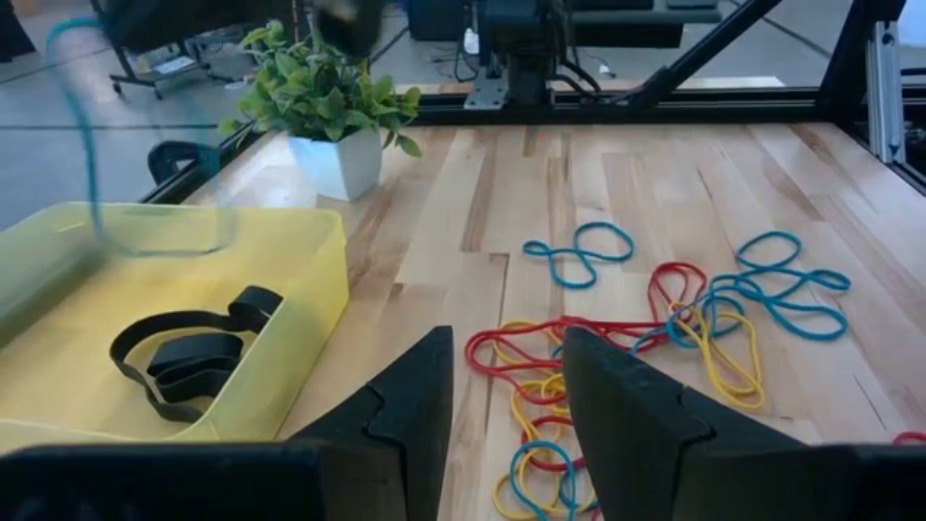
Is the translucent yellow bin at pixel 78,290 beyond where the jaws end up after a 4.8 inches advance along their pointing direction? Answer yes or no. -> Yes
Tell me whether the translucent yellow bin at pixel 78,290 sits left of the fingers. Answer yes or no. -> Yes
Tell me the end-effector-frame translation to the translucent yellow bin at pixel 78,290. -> Left: 13.0 inches, down: 3.7 inches and forward: 10.0 inches
